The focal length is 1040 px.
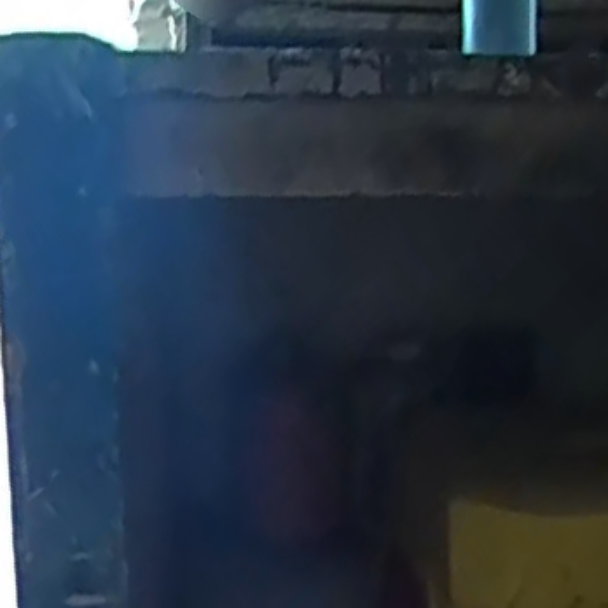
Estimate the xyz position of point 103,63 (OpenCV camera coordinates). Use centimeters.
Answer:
(-8.9, -10.7, 46.8)

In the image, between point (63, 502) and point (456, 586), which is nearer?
point (63, 502)

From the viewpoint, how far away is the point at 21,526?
48.2 cm

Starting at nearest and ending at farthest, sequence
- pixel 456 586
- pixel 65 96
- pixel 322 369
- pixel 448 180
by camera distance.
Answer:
pixel 65 96 < pixel 448 180 < pixel 456 586 < pixel 322 369

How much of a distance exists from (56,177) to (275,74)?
0.11 metres

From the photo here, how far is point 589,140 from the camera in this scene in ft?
1.71

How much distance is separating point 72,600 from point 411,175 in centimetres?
25.5

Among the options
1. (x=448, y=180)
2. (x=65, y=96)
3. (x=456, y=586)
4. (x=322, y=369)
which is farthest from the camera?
(x=322, y=369)

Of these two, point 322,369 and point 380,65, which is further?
point 322,369

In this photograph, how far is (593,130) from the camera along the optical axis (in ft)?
1.68

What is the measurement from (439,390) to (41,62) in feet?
1.32

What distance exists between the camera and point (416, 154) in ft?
1.62

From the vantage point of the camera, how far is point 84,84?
462 mm

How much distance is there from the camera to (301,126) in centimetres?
48.2

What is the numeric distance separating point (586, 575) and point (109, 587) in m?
0.26

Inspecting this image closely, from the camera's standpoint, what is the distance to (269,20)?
45.14 inches

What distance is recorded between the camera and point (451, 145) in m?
0.51

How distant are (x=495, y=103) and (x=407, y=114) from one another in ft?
0.14

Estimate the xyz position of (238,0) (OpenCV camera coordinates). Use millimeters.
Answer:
(-72, -336, 1162)

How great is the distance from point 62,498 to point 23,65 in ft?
0.64

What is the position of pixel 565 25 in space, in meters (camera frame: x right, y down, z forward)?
(0.280, -0.299, 1.106)

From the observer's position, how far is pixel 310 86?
1.563 ft
